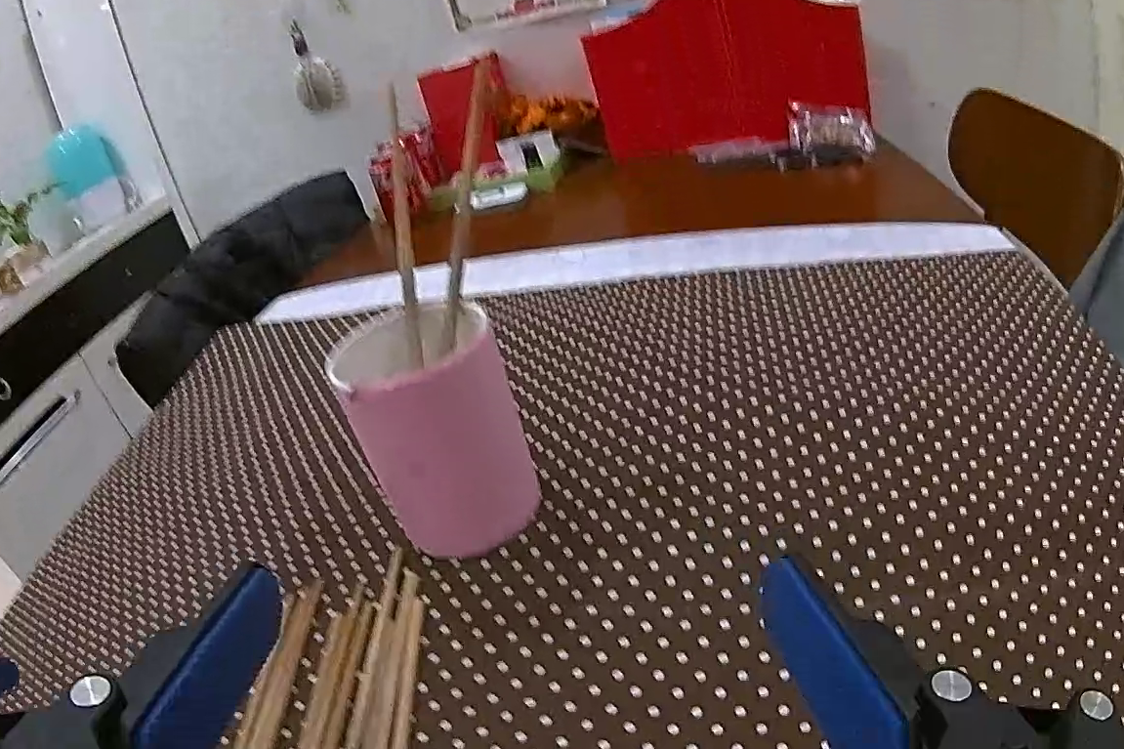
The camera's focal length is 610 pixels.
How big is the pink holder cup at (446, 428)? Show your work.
True size ≈ 13.2 cm
Endpoints: (390, 313), (503, 543)
Size in pixels = √((503 − 390)² + (543 − 313)²) = 256 px
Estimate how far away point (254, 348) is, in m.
0.599
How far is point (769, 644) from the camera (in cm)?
22.0
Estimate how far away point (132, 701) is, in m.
0.064
